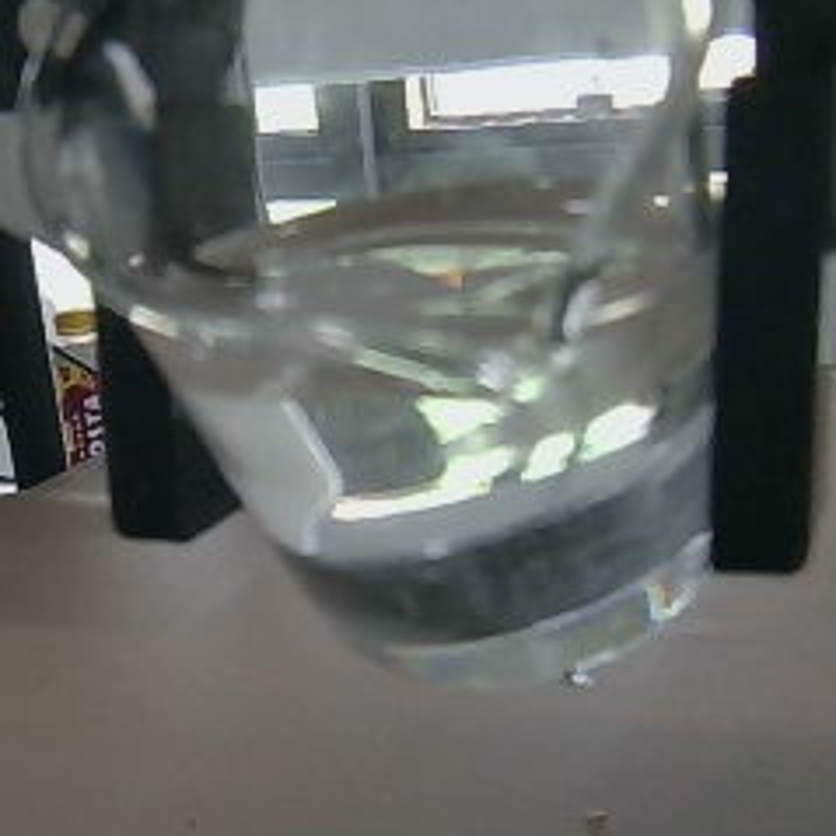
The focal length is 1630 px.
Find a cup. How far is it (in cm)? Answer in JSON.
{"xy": [376, 96], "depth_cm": 12.3}
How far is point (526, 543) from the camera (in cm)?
13.8
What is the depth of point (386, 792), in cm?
62.4
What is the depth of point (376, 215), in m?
0.12
